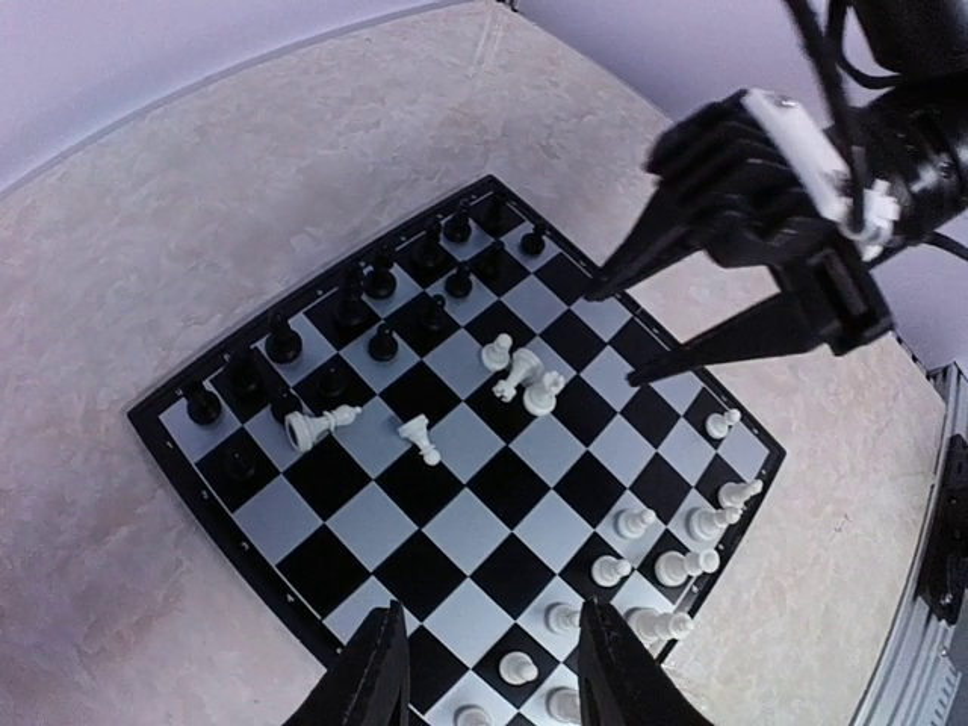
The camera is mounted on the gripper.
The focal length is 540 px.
The side offset from the fingertips to the white pawn at x=720, y=424 works out to 144 mm to the right.
The straight-line distance between the gripper tips and the board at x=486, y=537 is 159 mm.
Seen from the camera, the white pawn at x=720, y=424 lies at a depth of 307 mm.
